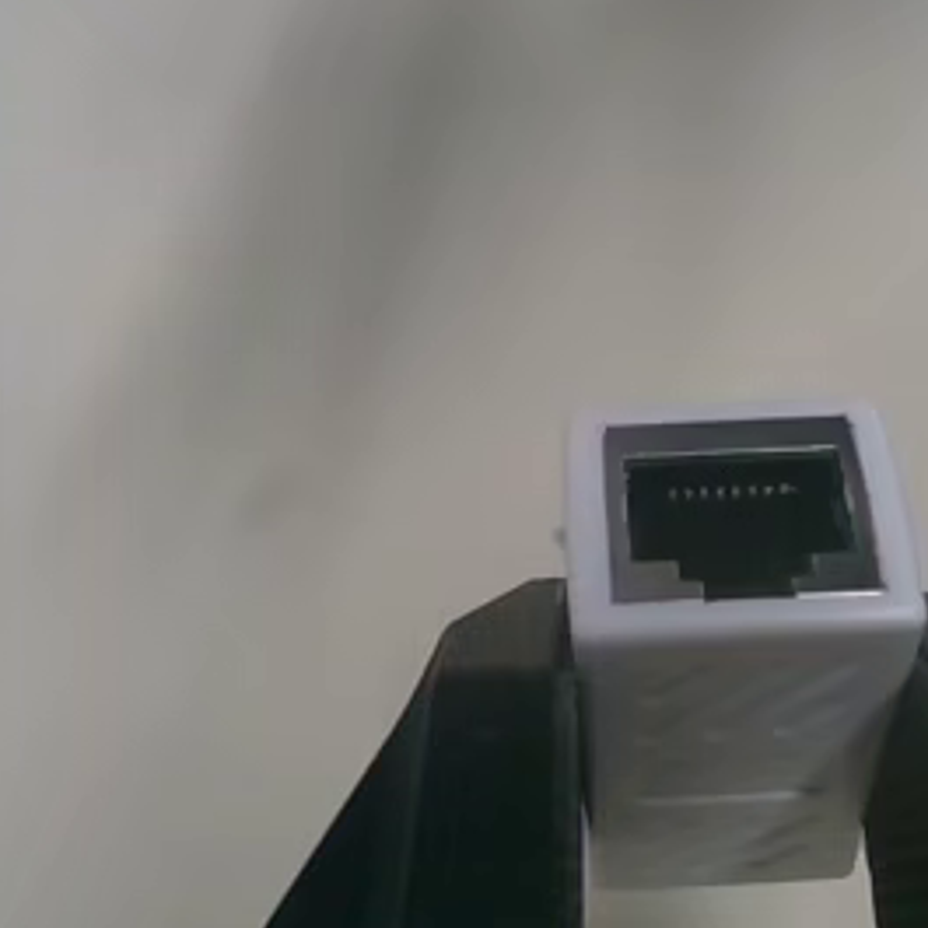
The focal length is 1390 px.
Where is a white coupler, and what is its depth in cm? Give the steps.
Position in the image: (744, 670)
Edge pixels: (577, 654), (920, 634)
Apparent size = √((920 − 577)² + (654 − 634)²) = 344 px
True size ≈ 2.0 cm
Depth = focal length × true size ÷ apparent size = 1390 × 2.0 ÷ 344 = 8.1 cm
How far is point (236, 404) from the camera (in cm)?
17.2
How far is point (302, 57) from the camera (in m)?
0.211
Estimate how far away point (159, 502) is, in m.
0.163
